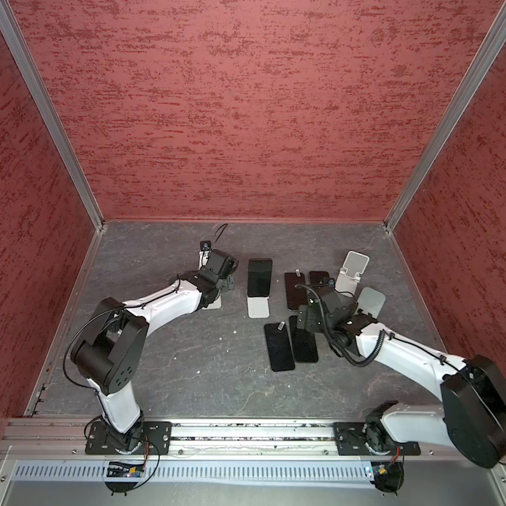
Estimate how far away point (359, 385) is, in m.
0.840
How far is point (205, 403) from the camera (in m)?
0.811
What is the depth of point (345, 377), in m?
0.861
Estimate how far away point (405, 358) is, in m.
0.522
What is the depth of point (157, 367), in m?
0.870
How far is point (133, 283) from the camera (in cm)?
105.7
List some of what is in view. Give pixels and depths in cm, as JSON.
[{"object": "purple case phone", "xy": [281, 353], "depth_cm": 89.1}, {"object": "rear black phone", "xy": [259, 273], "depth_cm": 91.8}]
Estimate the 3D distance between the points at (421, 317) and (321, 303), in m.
0.519
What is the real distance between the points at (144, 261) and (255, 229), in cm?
44.2
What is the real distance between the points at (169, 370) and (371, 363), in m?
0.555
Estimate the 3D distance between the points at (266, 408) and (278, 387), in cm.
6.4
